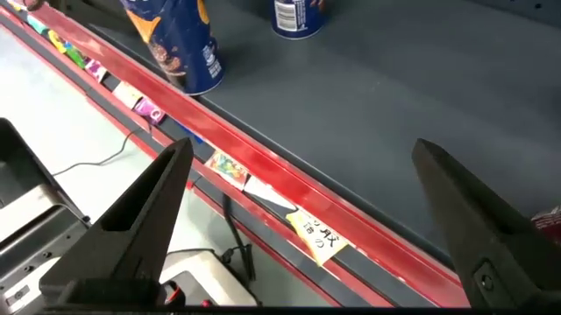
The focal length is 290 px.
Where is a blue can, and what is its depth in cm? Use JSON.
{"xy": [170, 21], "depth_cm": 23.2}
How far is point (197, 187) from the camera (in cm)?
119.3
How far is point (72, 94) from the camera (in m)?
1.565
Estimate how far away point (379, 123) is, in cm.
26.9
